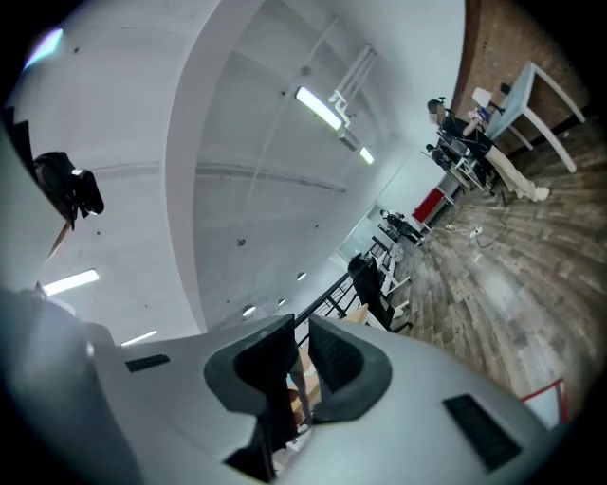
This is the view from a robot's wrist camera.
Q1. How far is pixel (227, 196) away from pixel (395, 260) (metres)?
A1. Looks like 5.18 metres.

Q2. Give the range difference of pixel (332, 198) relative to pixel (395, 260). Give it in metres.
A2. Estimated 0.95 metres.

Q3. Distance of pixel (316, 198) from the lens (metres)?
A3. I'd say 4.58 metres.

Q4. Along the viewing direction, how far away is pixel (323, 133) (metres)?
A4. Its depth is about 2.75 metres.

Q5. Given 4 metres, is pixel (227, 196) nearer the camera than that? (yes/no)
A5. Yes

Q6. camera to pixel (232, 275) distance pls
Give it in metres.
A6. Maybe 4.06 metres.

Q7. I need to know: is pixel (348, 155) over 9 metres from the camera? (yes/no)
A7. No

